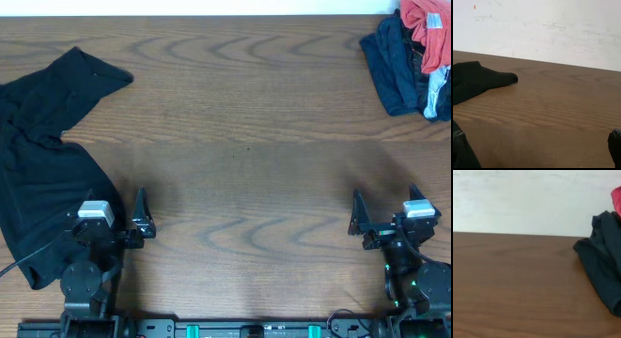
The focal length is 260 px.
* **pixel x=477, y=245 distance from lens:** 22.4 in.
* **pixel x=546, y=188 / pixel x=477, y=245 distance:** 7.8 in.
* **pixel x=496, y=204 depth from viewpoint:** 23.4 in.
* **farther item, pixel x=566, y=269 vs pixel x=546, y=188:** Pixel x=546, y=188.
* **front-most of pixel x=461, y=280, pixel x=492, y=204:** Pixel x=461, y=280.
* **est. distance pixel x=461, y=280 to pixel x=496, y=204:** 8.8 in.
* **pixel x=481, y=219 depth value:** 24.2 in.
